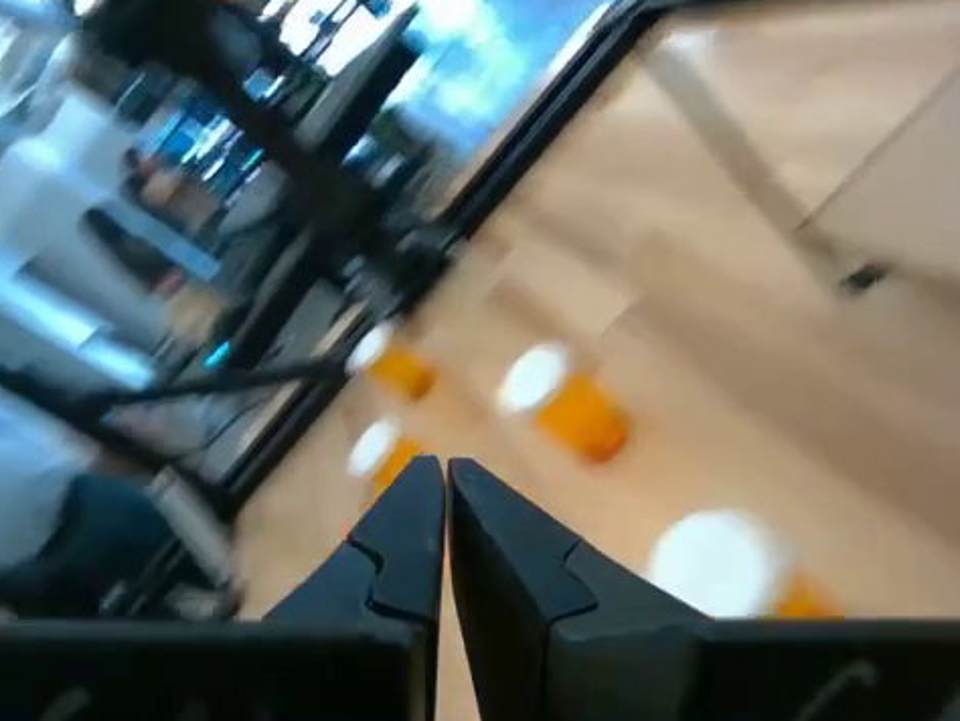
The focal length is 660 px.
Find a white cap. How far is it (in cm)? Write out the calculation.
Position in the image: (722, 564)
Edges: (668, 531), (780, 595)
Apparent size = √((780 - 668)² + (595 - 531)²) = 129 px
Actual size ≈ 4.2 cm
Distance from the camera = focal length × actual size / apparent size = 660 × 4.2 / 129 = 21.5 cm
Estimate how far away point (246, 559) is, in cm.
71.6
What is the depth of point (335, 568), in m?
0.067
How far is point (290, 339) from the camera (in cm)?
114.3
